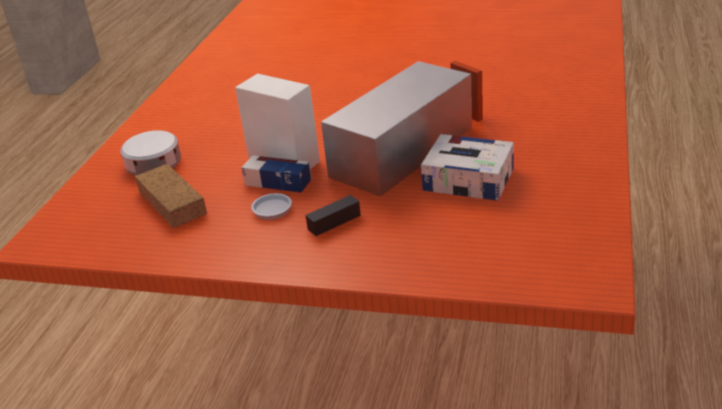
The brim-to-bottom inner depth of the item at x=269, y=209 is 0.6 cm.
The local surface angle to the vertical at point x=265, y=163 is 90 degrees.
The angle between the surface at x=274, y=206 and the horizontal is 0 degrees.
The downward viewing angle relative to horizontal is 33 degrees.
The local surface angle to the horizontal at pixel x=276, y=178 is 90 degrees.
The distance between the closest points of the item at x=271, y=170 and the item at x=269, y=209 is 2.0 cm.
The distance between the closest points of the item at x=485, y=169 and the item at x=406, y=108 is 1.4 cm.
